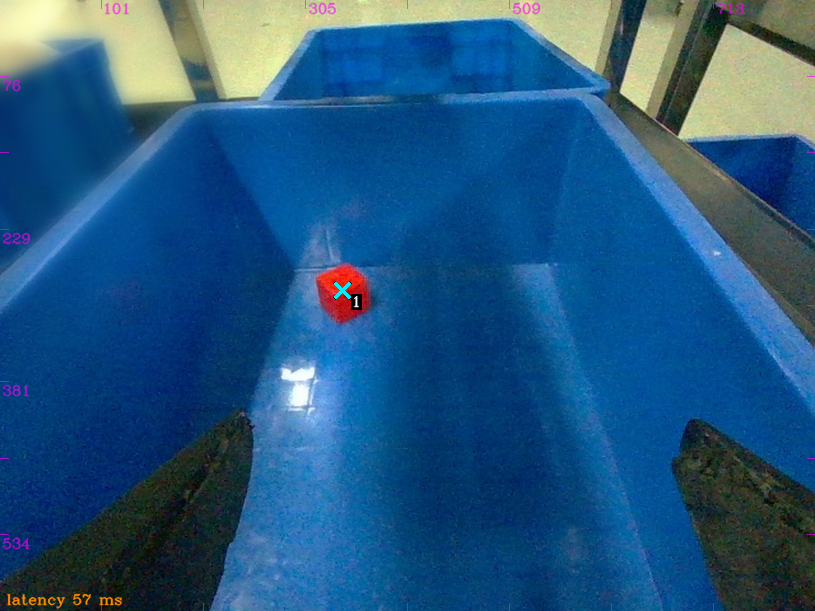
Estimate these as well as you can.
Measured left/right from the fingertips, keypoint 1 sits 8.2 centimetres to the left.
